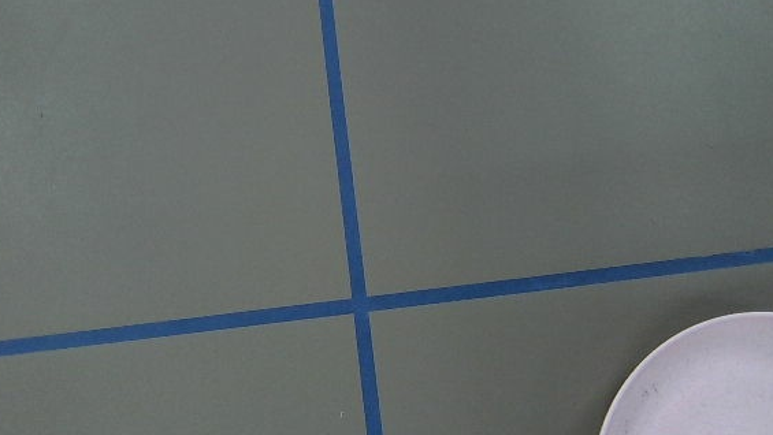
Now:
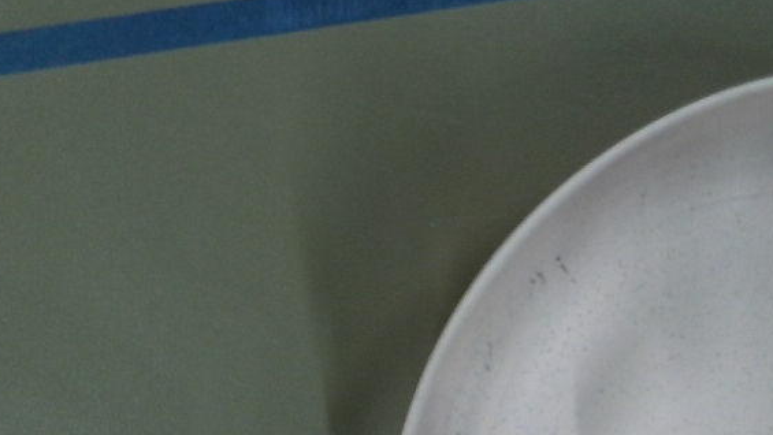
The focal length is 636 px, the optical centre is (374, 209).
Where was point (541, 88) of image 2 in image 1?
[641, 315]
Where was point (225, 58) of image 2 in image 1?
[515, 299]
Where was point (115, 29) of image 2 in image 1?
[475, 288]
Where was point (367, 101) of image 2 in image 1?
[570, 318]
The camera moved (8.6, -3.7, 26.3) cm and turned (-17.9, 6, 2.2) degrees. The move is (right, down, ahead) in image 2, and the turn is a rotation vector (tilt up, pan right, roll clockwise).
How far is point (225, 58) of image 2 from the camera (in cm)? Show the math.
In image 1: (515, 299)
Lens distortion: small
Corrected for the turn = (515, 299) rotated by (17.9, -6, -2.2) degrees = (446, 94)
Parallax in x = 446 - 225 = 221 px
Pixels from centre = 446 - 374 = 72 px
Depth = (focal length * move right - pixels from centre * move ahead) / parallax = (636 * 8.6 - 72 * 26.3) / 221 = (5469.6 - 1893.6) / 221 = 3576 / 221 = 16.2 cm
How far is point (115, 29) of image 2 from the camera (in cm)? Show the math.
In image 1: (475, 288)
Lens distortion: small
Corrected for the turn = (475, 288) rotated by (17.9, -6, -2.2) degrees = (407, 85)
Parallax in x = 407 - 115 = 292 px
Pixels from centre = 407 - 374 = 33 px
Depth = (focal length * move right - pixels from centre * move ahead) / parallax = (636 * 8.6 - 33 * 26.3) / 292 = (5469.6 - 867.9) / 292 = 4601.7 / 292 = 15.8 cm
